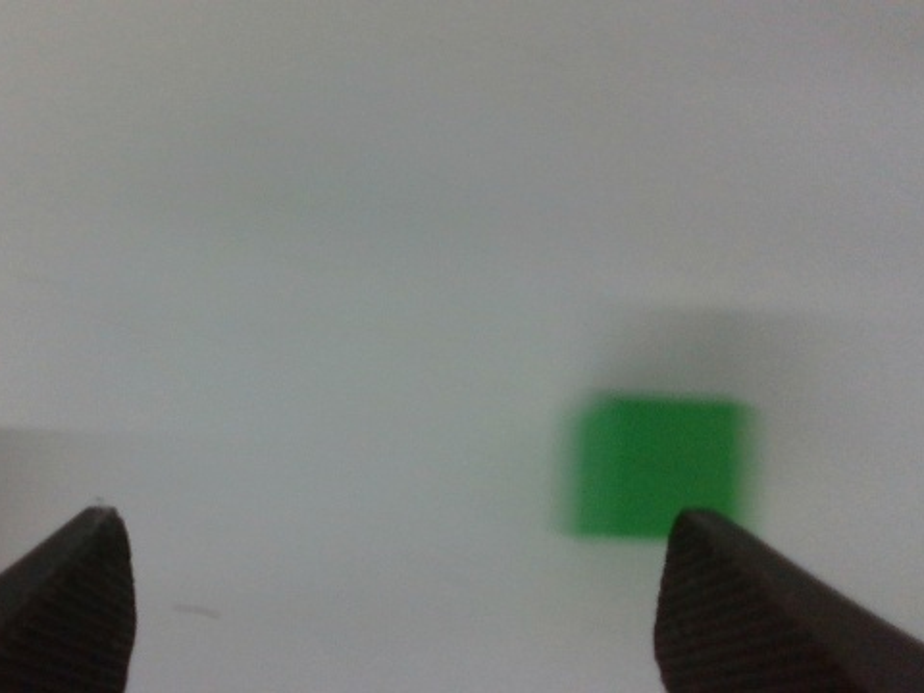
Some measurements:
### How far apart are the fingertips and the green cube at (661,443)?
Close to 7.9 in.

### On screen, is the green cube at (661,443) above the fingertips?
Yes.

